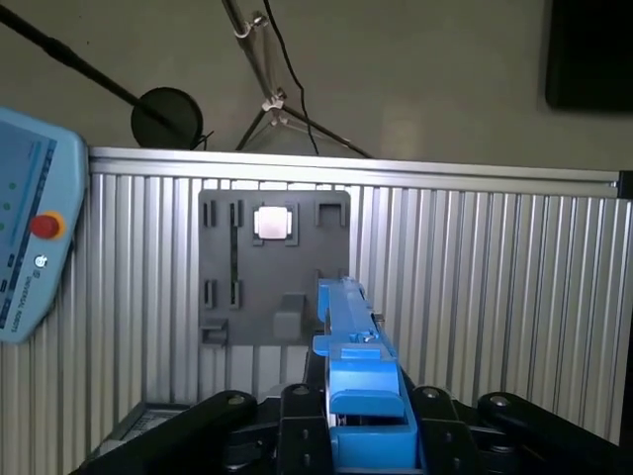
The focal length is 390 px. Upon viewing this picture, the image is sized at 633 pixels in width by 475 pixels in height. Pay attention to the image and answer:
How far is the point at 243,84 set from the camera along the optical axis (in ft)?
4.248

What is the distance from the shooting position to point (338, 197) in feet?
1.738

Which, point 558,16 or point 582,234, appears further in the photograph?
point 558,16

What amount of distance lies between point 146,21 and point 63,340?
1168 millimetres

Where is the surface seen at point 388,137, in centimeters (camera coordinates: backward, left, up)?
(-133.1, -24.5, 36.0)

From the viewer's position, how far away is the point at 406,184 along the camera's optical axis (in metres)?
0.548

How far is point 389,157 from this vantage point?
1338 millimetres

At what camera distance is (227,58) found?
1.294m

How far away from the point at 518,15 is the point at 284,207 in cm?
134.5

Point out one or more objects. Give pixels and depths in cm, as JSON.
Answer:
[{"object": "tabletop", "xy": [496, 297], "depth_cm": 55.1}]

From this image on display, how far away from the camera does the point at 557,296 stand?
549mm

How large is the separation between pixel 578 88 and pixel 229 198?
4.434 feet

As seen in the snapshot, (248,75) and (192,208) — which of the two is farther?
(248,75)

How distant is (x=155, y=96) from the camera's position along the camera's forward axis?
4.090ft

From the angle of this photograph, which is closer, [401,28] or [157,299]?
[157,299]

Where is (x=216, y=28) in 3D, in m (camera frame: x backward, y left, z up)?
(-1.293, 0.333, 0.715)

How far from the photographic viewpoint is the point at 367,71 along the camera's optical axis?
1330 mm

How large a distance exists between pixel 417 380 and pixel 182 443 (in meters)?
0.514
